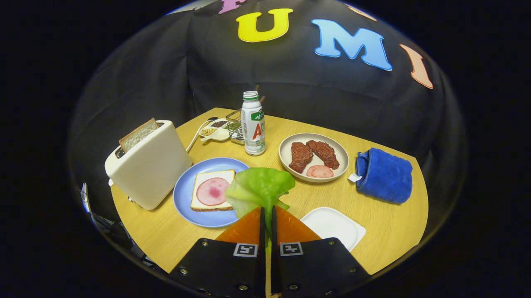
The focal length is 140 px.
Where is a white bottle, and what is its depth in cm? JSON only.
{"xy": [253, 124], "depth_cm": 33.6}
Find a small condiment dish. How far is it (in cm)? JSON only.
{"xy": [213, 131], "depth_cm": 51.6}
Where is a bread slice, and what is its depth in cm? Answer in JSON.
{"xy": [202, 203], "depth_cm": 25.8}
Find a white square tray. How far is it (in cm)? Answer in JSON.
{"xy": [331, 226], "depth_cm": 21.0}
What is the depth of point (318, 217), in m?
0.231
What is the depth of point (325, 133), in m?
0.518
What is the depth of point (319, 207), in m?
0.261
